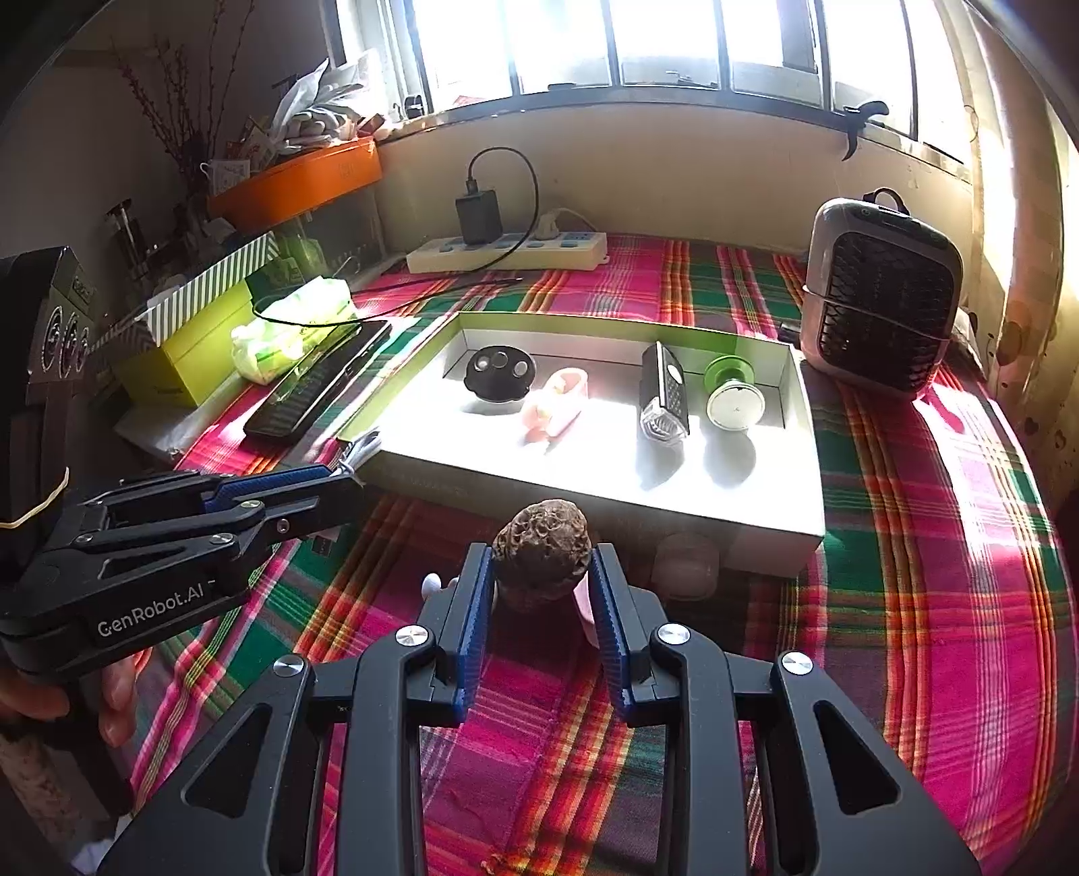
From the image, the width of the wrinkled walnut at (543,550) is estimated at 28 millimetres.
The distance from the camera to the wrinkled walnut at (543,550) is 108 millimetres.
